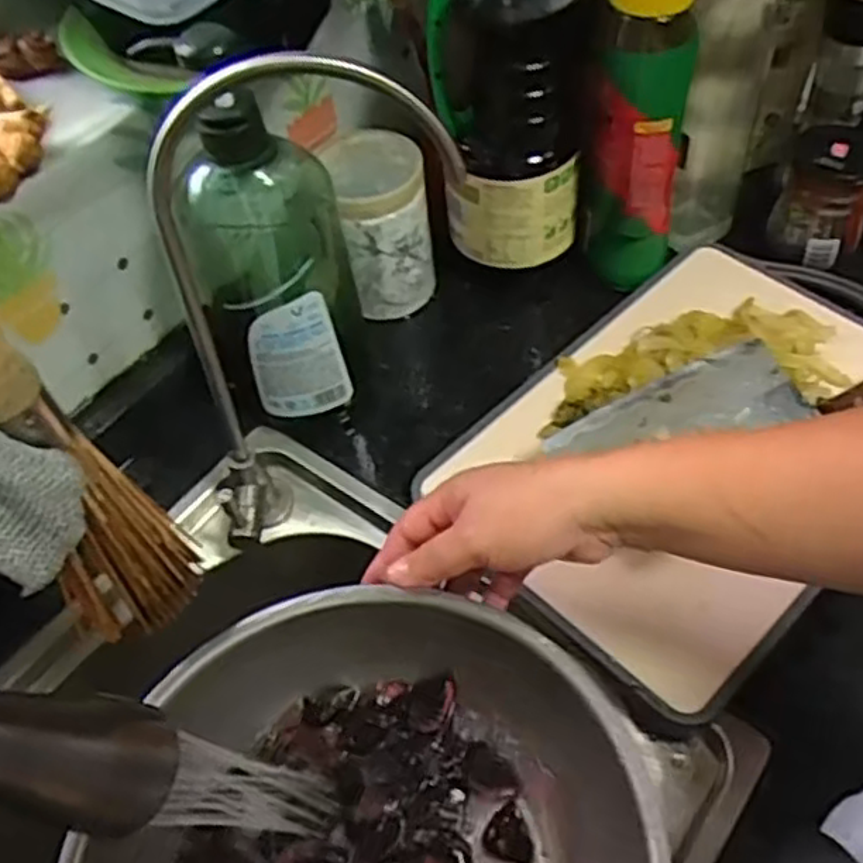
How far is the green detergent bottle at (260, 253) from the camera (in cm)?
55.3
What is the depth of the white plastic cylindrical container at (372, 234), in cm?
66.8
